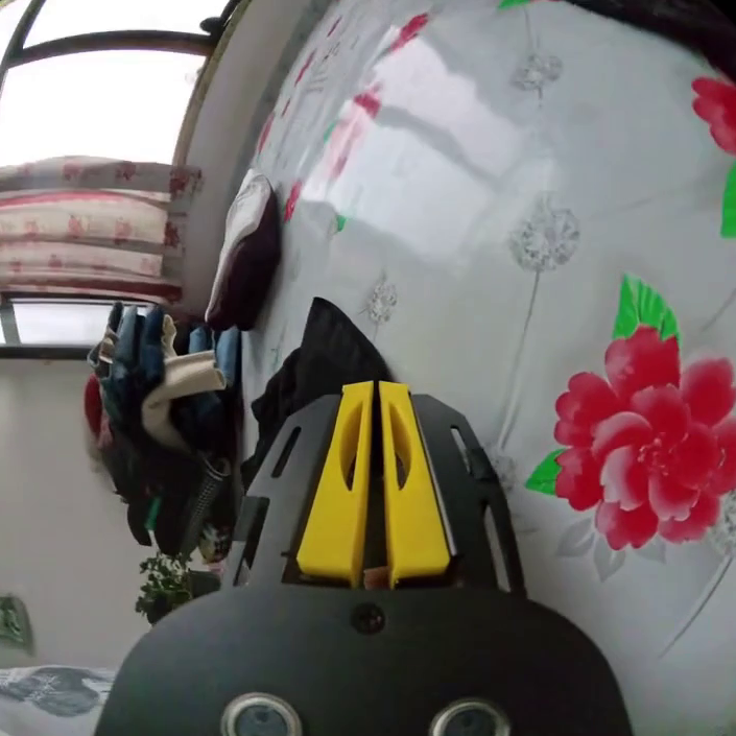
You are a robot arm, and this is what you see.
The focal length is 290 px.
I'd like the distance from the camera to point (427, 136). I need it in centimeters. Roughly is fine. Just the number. 19
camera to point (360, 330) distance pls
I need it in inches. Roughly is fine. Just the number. 9
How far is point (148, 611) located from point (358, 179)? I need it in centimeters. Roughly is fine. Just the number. 167
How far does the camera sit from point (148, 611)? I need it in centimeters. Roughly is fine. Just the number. 78
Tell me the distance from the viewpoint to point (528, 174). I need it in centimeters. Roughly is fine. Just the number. 12
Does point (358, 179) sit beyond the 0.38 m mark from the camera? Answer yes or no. No.
